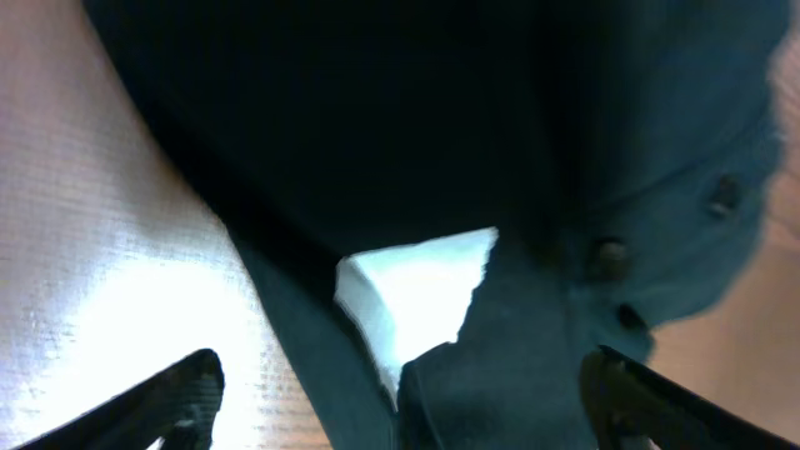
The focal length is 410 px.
Operator: Is the fabric located at (301, 83) left or right of the robot hand?
A: right B: left
Robot: B
